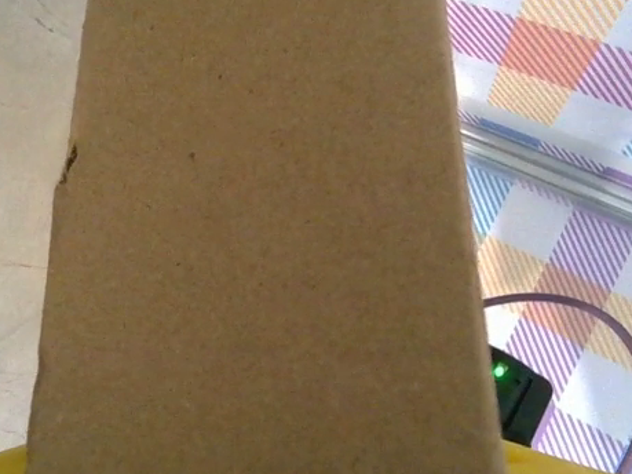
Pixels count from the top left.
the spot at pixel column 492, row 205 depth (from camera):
0.823 m
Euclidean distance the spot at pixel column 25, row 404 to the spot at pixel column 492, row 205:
0.717 m
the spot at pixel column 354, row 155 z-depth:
0.066 m
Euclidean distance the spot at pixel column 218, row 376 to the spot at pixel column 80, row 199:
0.028 m
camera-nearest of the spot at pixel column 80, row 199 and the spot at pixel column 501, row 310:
the spot at pixel column 80, row 199
